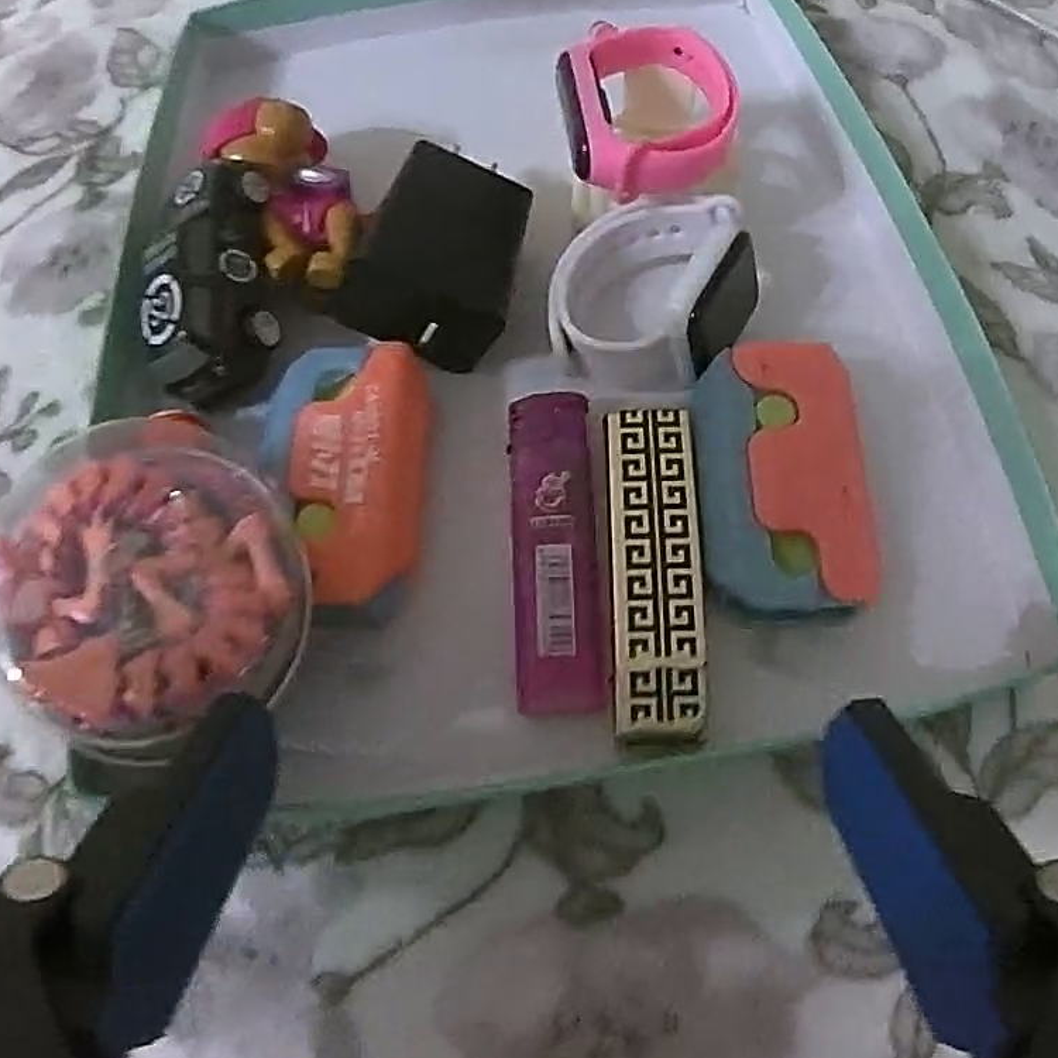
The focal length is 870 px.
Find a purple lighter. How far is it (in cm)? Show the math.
Location: (562, 645)
Opposite edges: (512, 554), (600, 551)
Span in the image = √((600 - 512)² + (554 - 551)²) = 88 px
Real span ≈ 2.0 cm
Depth = focal length · real span / span in the image = 870 · 2.0 / 88 = 19.8 cm
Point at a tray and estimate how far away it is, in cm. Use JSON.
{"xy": [397, 714], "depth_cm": 19.2}
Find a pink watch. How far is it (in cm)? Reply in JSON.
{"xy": [679, 161], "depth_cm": 21.0}
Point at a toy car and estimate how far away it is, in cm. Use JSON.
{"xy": [209, 326], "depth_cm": 20.7}
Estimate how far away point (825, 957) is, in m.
0.163
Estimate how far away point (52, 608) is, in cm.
15.0
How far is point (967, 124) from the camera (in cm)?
28.7
